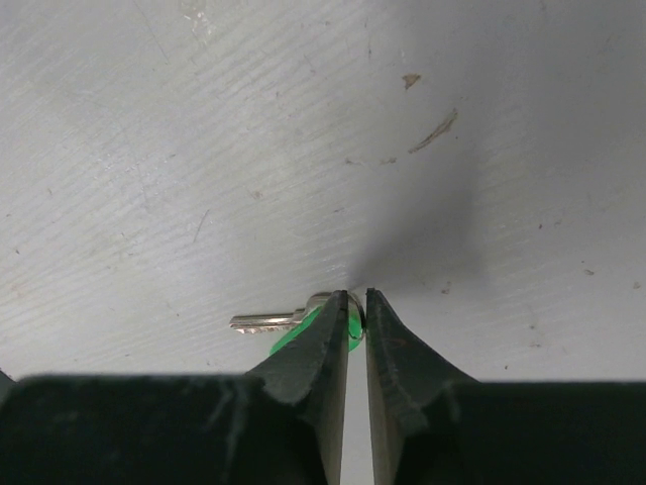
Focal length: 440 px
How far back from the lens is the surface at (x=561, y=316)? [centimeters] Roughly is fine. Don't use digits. fifteen centimetres
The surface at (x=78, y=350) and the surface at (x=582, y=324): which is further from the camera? the surface at (x=78, y=350)
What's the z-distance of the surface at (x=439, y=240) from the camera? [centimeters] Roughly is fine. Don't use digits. fourteen centimetres
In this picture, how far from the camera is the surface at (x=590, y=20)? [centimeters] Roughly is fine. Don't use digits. ten centimetres
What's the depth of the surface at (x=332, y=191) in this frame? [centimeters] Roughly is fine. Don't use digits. fourteen centimetres
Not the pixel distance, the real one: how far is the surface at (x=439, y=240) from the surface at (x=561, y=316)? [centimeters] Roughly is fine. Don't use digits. five centimetres
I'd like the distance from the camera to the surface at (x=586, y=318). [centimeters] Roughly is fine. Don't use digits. fifteen centimetres
